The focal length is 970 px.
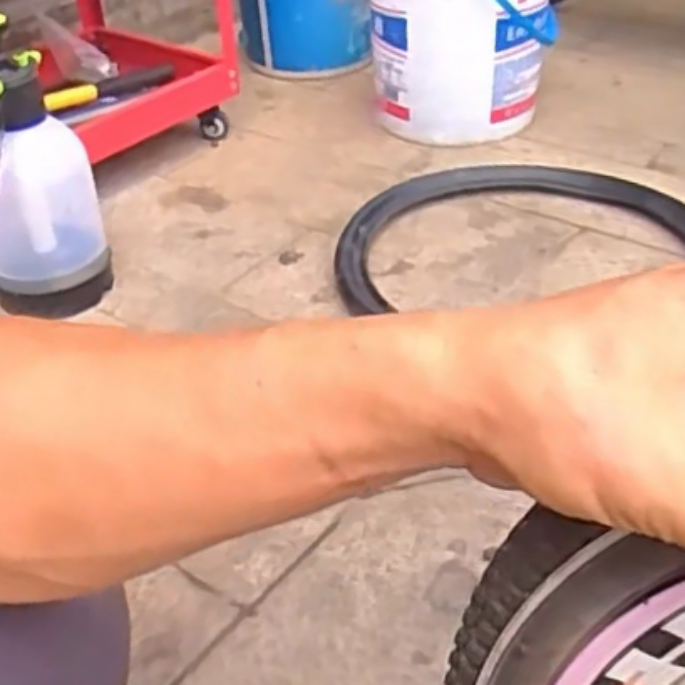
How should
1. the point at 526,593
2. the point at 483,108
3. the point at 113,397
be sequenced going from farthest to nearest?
1. the point at 483,108
2. the point at 526,593
3. the point at 113,397

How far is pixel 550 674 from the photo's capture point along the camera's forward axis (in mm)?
330

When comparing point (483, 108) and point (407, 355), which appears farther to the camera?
point (483, 108)

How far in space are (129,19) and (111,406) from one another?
59.14 inches

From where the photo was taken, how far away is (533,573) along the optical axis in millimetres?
309

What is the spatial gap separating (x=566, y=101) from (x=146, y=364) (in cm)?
147.4

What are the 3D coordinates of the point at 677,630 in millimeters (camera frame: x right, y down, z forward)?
(99, 85, 296)

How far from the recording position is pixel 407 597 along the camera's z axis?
0.801 metres

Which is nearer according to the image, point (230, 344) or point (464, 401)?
point (464, 401)

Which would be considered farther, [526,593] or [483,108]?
[483,108]

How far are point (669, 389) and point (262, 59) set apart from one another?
150.6cm

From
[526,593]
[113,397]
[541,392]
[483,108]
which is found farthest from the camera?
[483,108]

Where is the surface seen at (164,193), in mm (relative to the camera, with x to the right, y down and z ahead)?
(-255, -214, 1372)

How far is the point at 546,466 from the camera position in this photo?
0.245 meters

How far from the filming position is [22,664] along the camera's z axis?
0.322 meters

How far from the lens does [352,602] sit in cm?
79.7

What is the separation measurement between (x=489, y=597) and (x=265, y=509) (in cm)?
9.7

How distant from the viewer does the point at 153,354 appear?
11.00 inches

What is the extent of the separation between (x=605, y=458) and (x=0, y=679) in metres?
0.211

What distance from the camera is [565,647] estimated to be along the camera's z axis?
319mm

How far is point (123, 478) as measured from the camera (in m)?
0.273

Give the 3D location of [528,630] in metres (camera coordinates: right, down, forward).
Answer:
(0.059, 0.092, 0.320)

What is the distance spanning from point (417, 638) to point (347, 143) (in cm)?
87.0
